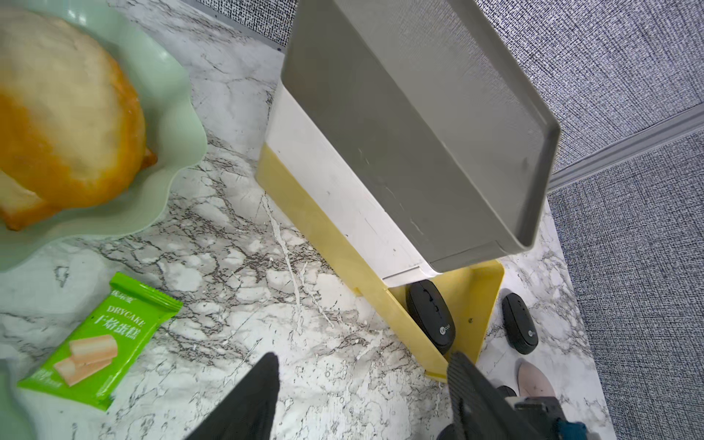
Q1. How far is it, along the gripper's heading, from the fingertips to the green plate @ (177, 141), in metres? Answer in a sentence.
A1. Looking down the gripper's axis, the fingertips are behind the green plate @ (177, 141) by 0.173 m.

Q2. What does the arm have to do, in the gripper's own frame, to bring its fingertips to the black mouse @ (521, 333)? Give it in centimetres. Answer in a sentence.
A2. The hand-frame displacement from the fingertips to the black mouse @ (521, 333) is 28.2 cm to the right, 25.8 cm down and 22.8 cm forward.

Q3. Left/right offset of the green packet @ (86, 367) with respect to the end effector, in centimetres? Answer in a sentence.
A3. Compared with the fingertips, the green packet @ (86, 367) sits off to the side by 19.5 cm to the left.

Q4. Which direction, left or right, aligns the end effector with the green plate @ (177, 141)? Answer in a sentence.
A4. The lateral correction needed for the green plate @ (177, 141) is to the left.

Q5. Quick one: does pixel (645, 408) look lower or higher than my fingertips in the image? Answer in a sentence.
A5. Pixel (645, 408) is lower in the image.

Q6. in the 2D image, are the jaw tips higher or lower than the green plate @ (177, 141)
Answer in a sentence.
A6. The jaw tips are lower in the 2D image.

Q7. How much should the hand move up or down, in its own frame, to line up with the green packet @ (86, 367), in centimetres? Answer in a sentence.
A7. In gripper coordinates, the vertical correction needed to align with the green packet @ (86, 367) is 8.0 cm down.

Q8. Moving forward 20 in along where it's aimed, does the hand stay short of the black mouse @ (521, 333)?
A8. No

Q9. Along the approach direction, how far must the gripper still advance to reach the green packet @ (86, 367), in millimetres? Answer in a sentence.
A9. Along the tool axis, the green packet @ (86, 367) sits beyond the tool tip by 51 mm.

